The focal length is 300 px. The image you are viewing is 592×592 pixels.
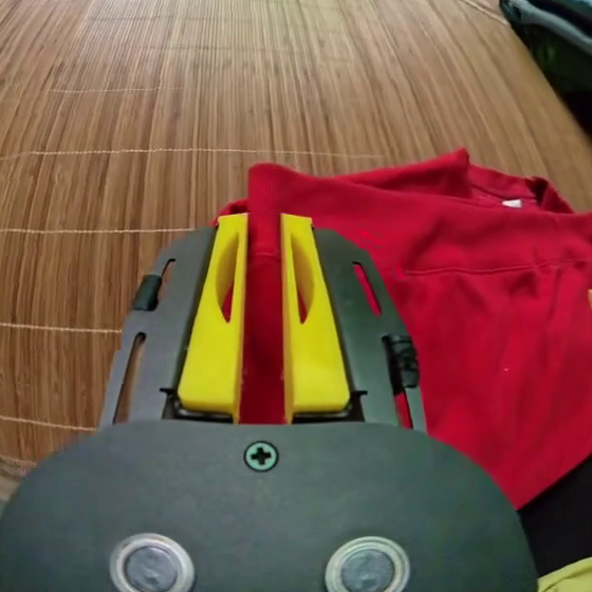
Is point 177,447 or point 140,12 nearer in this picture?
point 177,447

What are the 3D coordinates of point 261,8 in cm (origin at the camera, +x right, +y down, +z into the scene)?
(-3.4, -36.3, 26.3)

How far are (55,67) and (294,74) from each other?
0.270 m

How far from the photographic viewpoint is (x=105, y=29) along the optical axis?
7.85 inches

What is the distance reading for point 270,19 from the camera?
0.265 metres

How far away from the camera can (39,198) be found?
17.8 cm

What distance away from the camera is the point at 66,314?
0.182 m

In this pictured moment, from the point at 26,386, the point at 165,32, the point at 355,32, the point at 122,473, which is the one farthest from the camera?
the point at 355,32

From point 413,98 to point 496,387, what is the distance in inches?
13.61

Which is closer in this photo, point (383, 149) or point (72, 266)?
point (72, 266)

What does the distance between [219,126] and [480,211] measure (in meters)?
0.285

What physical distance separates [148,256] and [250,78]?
20.8 cm

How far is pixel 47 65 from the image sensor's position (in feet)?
0.583

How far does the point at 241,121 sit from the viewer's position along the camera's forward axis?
239mm

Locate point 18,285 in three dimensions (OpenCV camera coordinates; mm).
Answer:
(-212, 6, 170)

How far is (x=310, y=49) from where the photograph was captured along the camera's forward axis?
10.83 inches

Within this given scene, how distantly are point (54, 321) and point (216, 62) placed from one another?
290mm

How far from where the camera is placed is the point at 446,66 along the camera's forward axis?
0.360 m

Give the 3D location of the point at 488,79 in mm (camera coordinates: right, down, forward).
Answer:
(383, -371, 399)

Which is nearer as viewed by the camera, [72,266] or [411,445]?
[411,445]

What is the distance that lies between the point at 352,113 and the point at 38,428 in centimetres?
41.1

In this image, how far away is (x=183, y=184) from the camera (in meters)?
0.218

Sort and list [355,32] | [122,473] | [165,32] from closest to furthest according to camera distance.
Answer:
[122,473] < [165,32] < [355,32]
